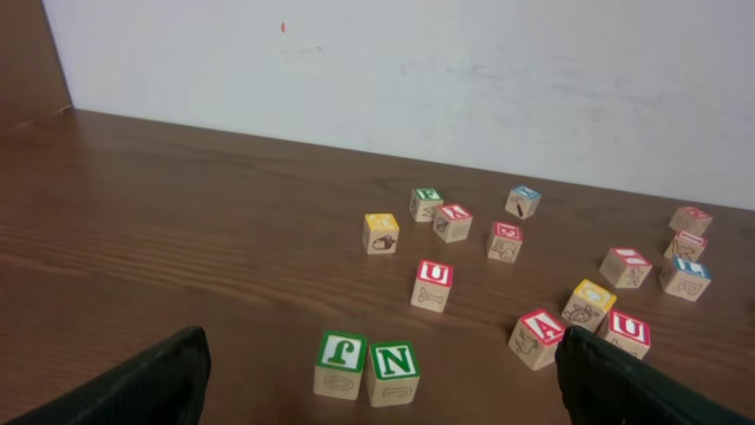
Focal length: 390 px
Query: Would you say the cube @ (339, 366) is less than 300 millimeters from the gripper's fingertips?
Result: yep
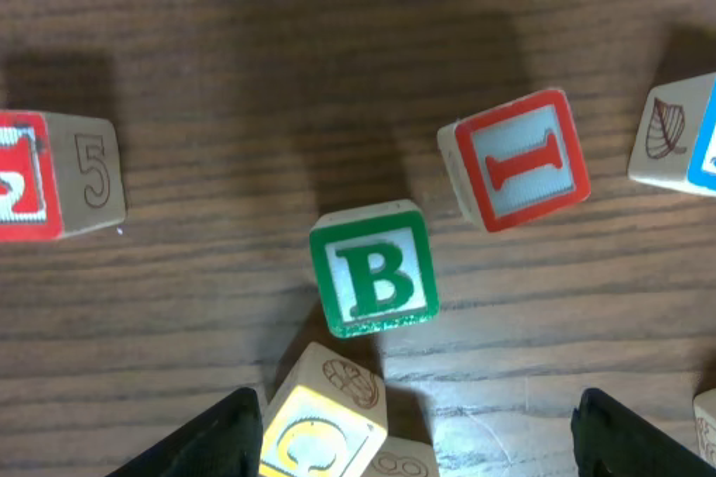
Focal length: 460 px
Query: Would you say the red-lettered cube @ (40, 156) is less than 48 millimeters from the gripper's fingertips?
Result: nope
